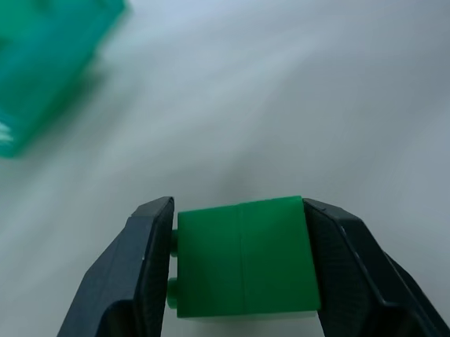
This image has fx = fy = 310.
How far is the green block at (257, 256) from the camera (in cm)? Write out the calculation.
True size ≈ 3.7 cm
Opposite edges: (177, 262), (312, 253)
Size in pixels = √((312 - 177)² + (262 - 253)²) = 135 px
Distance = focal length × true size / size in pixels = 310 × 3.7 / 135 = 8.5 cm
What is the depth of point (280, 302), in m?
0.08
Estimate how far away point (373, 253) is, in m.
0.07
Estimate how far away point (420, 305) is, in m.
0.06
